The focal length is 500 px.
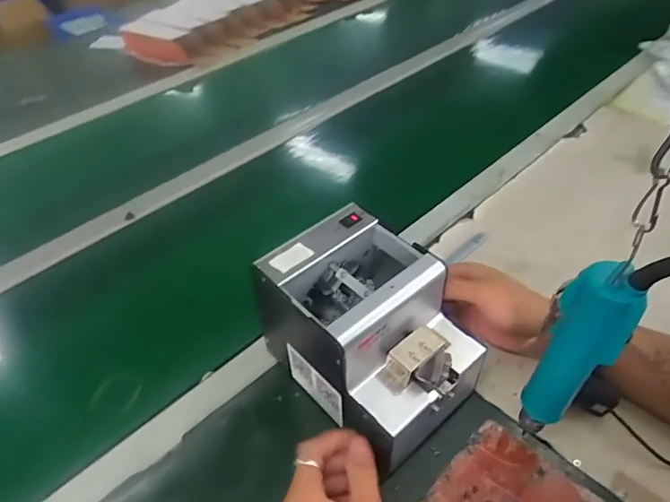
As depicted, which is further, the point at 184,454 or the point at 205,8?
the point at 205,8

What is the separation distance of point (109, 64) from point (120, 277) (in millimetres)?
771

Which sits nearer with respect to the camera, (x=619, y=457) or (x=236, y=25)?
(x=619, y=457)

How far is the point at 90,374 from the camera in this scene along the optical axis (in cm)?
81.8

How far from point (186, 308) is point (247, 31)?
778mm

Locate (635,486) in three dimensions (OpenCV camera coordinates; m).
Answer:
(0.258, 0.202, 0.431)

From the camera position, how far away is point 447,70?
1.244m

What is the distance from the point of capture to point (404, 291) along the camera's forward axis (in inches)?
16.46

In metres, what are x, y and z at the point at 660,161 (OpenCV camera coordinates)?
(0.160, -0.044, 0.247)

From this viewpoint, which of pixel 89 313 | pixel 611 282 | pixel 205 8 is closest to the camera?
pixel 611 282

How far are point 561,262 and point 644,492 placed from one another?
0.282 meters

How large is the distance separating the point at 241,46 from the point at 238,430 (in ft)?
3.474

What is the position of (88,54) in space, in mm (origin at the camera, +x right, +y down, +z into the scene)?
(-624, -498, 1273)

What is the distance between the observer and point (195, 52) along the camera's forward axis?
3.833 feet

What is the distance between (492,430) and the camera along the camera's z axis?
432 millimetres

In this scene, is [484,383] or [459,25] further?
[459,25]

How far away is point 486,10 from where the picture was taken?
2.358 m

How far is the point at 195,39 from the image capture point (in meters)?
1.140

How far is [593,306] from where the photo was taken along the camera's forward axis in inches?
12.17

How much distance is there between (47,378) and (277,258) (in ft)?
1.880

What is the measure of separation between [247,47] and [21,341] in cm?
88.8

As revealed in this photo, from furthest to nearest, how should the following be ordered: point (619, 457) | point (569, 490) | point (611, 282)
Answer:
point (619, 457)
point (569, 490)
point (611, 282)

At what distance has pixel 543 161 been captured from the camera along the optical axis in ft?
2.517
